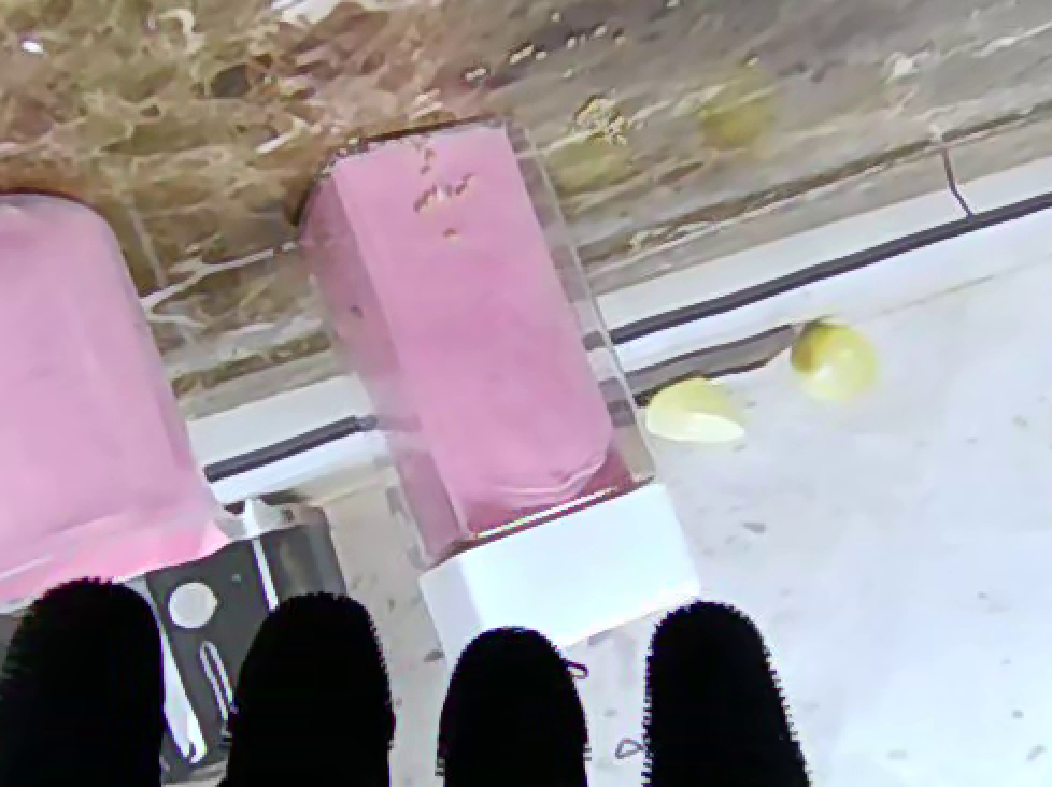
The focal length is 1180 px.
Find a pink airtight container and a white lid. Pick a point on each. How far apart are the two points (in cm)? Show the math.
Pink airtight container: pixel (48, 467), depth ~ 24.3 cm
White lid: pixel (575, 575), depth ~ 29.2 cm
Offset across the image ~ 11.3 cm
Depth offset = 29.2 - 24.3 = 4.9 cm
Distance = sqrt(offset across the image**2 + depth offset**2) = sqrt(11.3**2 + 4.9**2) = 12.3 cm
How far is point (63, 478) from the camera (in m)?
0.24
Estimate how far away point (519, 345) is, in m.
0.30
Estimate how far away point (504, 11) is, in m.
0.25
